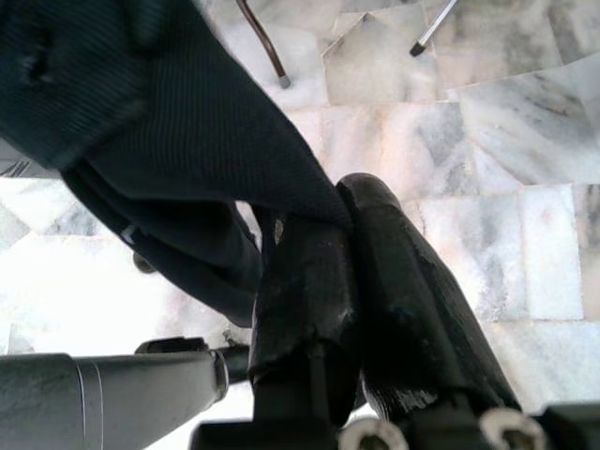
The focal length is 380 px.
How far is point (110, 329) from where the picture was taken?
750 millimetres

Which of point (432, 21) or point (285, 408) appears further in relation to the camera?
point (432, 21)

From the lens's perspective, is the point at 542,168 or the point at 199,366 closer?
the point at 199,366

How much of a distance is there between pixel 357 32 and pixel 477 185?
51.8 centimetres

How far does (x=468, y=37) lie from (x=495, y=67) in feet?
0.381

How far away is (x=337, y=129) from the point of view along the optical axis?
3.026ft

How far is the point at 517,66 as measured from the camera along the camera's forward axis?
0.976 meters

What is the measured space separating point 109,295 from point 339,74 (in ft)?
2.468

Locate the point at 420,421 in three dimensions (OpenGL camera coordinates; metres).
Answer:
(0.019, -0.033, -0.063)

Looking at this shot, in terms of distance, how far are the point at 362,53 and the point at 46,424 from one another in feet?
3.298

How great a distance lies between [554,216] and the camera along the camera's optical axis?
0.844 metres

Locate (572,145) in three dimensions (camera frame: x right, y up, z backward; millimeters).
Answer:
(643, 182, -904)

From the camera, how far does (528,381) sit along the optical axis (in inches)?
28.87

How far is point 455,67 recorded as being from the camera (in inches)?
38.44

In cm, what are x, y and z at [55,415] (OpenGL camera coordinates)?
(-14.3, -11.2, -21.8)

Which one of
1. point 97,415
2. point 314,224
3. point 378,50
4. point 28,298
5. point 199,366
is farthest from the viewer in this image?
point 378,50

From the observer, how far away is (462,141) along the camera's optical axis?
35.71 inches

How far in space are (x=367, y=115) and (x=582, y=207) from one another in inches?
20.86

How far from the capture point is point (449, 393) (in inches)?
2.66

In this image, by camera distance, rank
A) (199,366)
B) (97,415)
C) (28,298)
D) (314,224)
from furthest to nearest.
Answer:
1. (28,298)
2. (199,366)
3. (97,415)
4. (314,224)

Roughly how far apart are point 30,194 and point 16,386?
0.800 meters

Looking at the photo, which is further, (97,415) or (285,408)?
(97,415)

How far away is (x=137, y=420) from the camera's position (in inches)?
10.67
